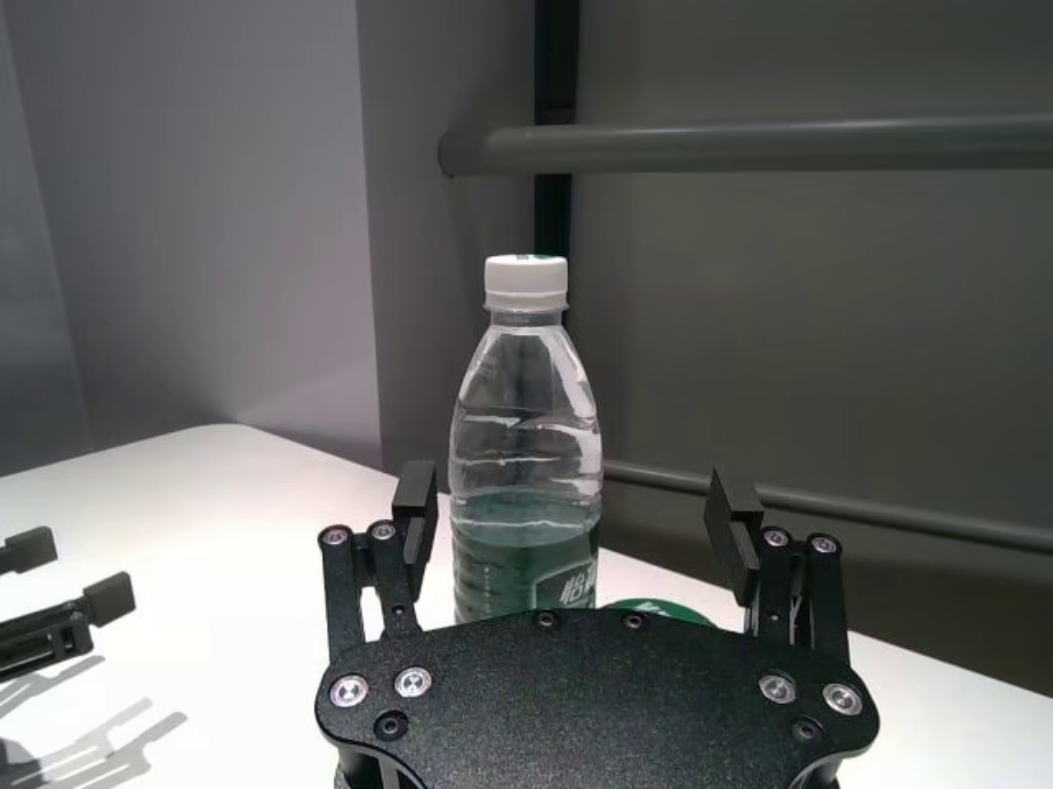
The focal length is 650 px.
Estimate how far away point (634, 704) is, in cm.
10.0
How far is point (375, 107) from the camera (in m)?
0.595
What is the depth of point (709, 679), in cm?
10.4
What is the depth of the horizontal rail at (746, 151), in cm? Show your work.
Physical size: about 4.0 cm
Edge pixels: (746, 125), (746, 171)
Apparent size = 171 - 125 = 46 px
Depth = focal length * physical size / apparent size = 650 * 4.0 / 46 = 56.5 cm
